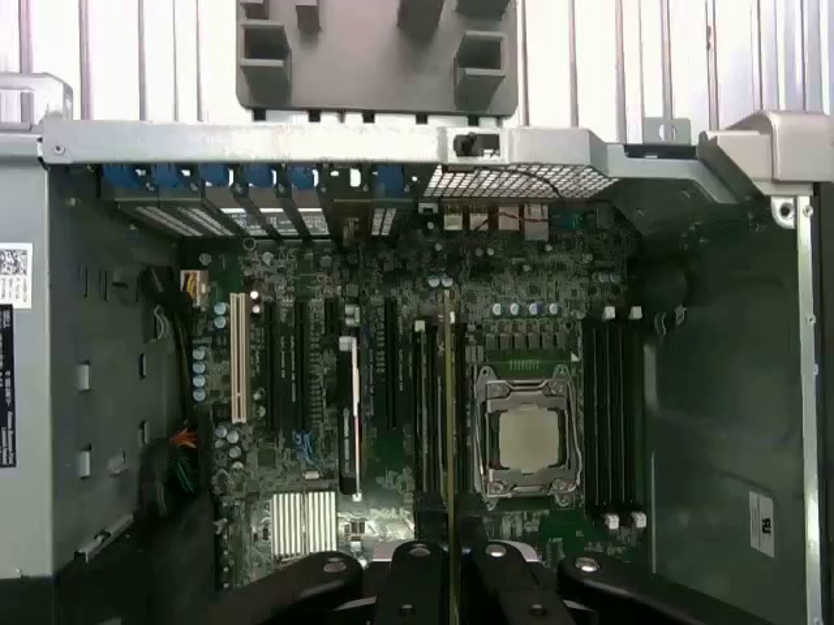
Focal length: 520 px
1. Is the CPU socket at pixel (525, 439) thinner than 50mm across? (Y/N)
N
2. With respect to the big green motherboard at pixel (441, 358), what is the relative position of the CPU socket at pixel (525, 439) along the camera's left/right, up/down and forward/back axes?
60mm right / 57mm down / 3mm forward
